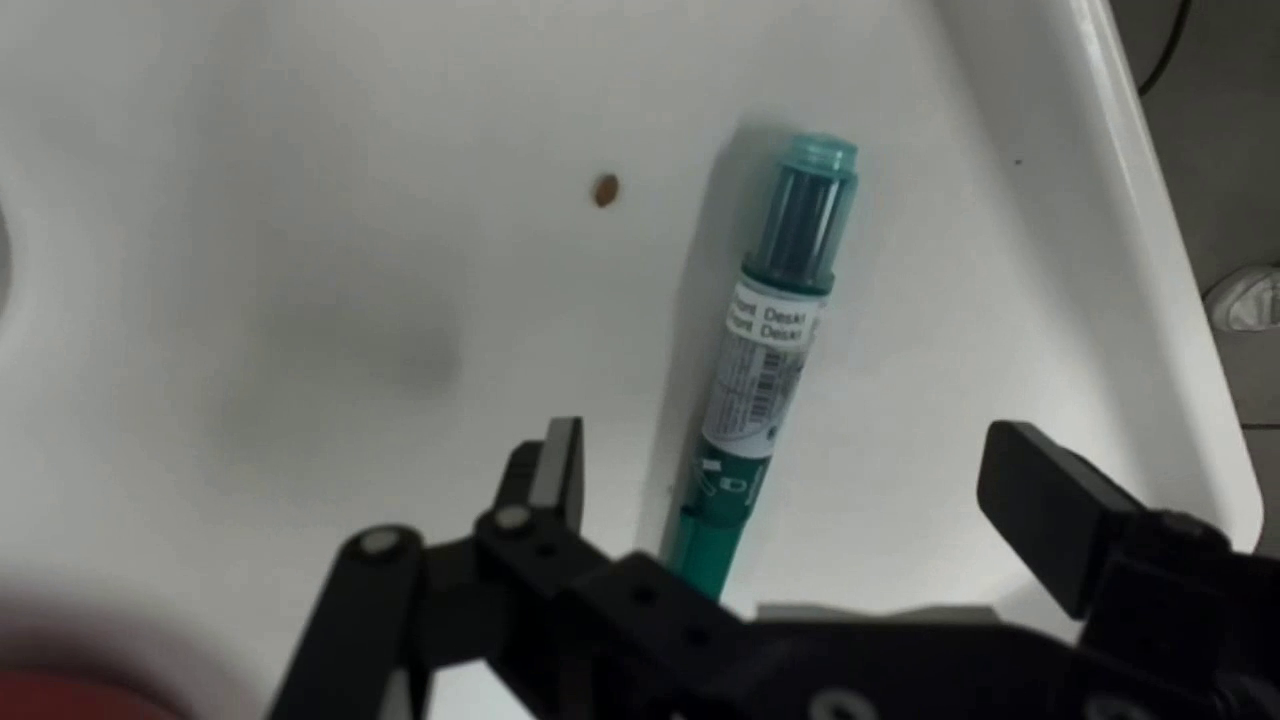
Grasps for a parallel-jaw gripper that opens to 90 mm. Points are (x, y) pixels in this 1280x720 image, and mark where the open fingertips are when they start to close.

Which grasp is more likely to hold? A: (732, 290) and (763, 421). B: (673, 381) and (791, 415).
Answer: B

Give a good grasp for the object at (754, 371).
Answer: [[670, 353], [816, 382]]

